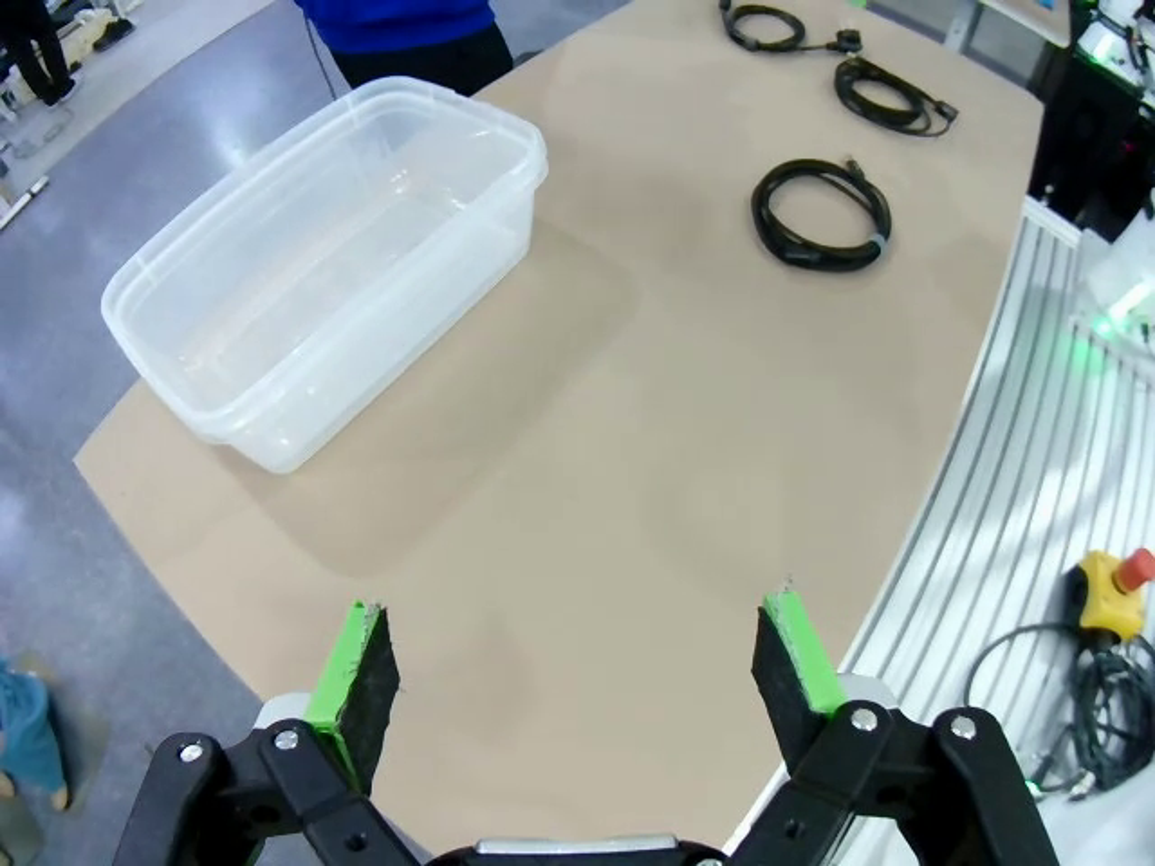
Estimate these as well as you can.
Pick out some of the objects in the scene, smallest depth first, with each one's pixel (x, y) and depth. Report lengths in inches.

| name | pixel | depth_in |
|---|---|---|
| clear plastic bin | [295, 291] | 20.6 |
| coiled black cable | [776, 239] | 21.3 |
| coiled black cable | [926, 116] | 26.2 |

